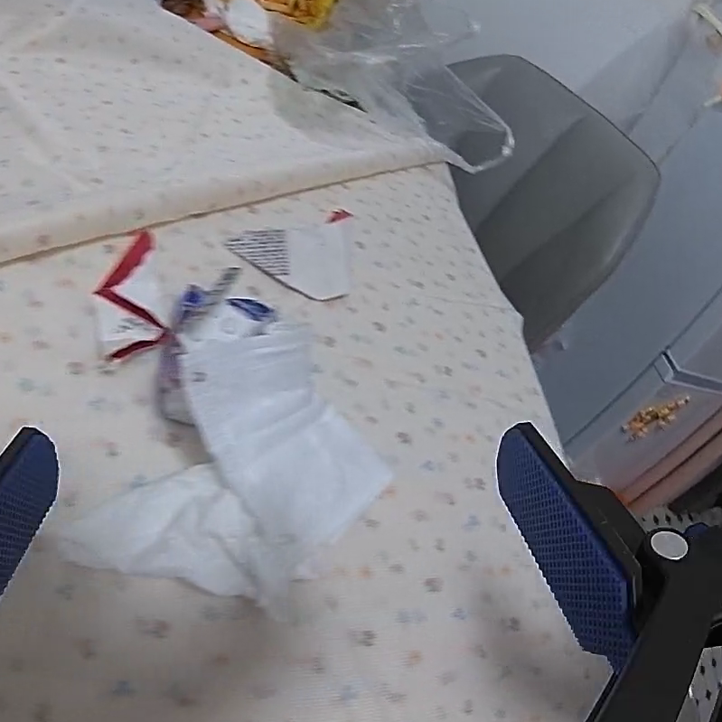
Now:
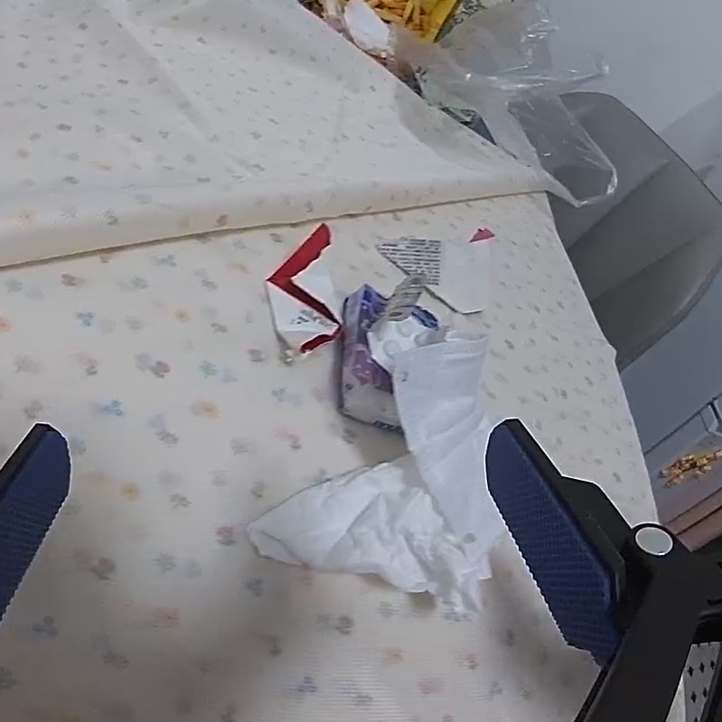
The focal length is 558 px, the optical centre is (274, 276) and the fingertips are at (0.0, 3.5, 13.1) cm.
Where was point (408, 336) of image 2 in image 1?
[234, 333]
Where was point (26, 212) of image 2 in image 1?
out of view
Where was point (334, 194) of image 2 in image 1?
[167, 198]
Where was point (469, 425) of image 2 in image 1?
[301, 420]
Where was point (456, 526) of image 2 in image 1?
[271, 526]
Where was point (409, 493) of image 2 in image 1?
[219, 495]
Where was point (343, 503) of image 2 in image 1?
[153, 508]
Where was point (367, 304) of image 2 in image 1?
[190, 305]
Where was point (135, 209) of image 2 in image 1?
out of view
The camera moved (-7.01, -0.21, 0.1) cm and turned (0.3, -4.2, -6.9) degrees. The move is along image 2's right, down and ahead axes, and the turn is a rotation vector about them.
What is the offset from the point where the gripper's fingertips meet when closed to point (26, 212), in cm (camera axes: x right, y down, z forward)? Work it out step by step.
In image 1: out of view, so can't triangulate
Estimated depth ≈ 21.2 cm
Right of the camera ≈ -10.2 cm
Down from the camera ≈ -2.6 cm
Offset = (right, down, depth) - fingertips = (-10.2, -2.6, 21.2) - (0.0, 3.5, 13.1) = (-10.2, -6.1, 8.1) cm
Between the fingers? no
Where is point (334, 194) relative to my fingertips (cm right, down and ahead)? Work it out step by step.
In image 1: (167, 198)
Lens distortion: small
Without the rotation = (167, 198) rotated by (-0.3, 4.2, 6.9) degrees = (219, 192)
Parallax in x = 219 - 334 = -115 px
Pixels from centre = 219 - 274 = -55 px
Depth = (focal length · move right - pixels from centre · move ahead) / parallax = (558 · (-7.01) - (-55) · 0.1) / (-115) = (-3911.58 - (-5.5)) / (-115) = -3906.08 / (-115) = 34.0 cm
Right of the camera = (x - centre x) · depth / focal length = (334 - 274) · 34.0 / 558 = 3.7 cm
Down from the camera = (y - centre y) · depth / focal length = (194 - 276) · 34.0 / 558 = -5.0 cm
Offset = (right, down, depth) - fingertips = (3.7, -5.0, 34.0) - (0.0, 3.5, 13.1) = (3.7, -8.5, 20.9) cm
Between the fingers? no
